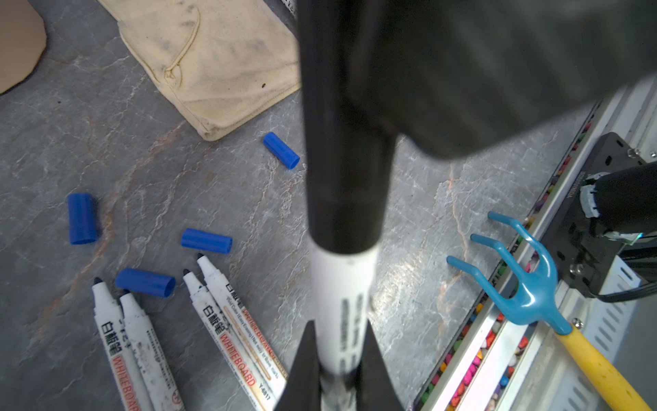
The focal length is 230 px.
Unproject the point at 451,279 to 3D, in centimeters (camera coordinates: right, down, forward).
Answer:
(11.2, 6.9, 21.8)

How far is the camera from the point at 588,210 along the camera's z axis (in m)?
0.247

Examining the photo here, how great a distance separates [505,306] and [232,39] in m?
0.344

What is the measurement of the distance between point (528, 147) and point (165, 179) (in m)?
0.378

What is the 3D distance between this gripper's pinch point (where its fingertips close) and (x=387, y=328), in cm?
12.6

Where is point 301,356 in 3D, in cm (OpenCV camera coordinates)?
(-1.0, 4.6, 7.4)

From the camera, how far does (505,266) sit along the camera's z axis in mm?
232

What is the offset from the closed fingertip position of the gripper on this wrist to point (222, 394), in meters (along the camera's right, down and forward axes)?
(-0.081, 0.081, 0.075)

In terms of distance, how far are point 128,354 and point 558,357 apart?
14.30 inches

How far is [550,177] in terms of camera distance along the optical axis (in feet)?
0.872

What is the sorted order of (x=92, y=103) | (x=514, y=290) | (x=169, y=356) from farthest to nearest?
1. (x=514, y=290)
2. (x=92, y=103)
3. (x=169, y=356)

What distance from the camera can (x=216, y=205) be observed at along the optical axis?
7.71 inches

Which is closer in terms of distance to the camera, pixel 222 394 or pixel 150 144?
pixel 222 394

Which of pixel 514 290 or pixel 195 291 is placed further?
pixel 514 290

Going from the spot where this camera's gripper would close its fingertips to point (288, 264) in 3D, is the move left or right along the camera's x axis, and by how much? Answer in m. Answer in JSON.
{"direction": "left", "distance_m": 0.036}

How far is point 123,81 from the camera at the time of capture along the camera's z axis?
0.205 m

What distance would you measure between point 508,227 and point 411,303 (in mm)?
132

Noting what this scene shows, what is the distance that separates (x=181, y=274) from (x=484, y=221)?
0.282 m

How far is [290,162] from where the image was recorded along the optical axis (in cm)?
20.6

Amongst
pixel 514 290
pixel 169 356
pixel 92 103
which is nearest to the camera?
pixel 169 356

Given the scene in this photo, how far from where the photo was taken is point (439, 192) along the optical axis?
0.772ft

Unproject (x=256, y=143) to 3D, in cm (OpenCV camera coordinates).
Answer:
(-7.1, -5.1, 21.3)

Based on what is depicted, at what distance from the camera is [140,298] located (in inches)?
6.82

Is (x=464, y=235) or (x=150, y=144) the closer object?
(x=150, y=144)

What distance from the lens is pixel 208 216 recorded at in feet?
0.633

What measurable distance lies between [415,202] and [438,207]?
0.025m

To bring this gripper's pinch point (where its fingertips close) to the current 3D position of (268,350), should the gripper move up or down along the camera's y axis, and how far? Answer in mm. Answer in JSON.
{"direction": "down", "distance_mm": 52}
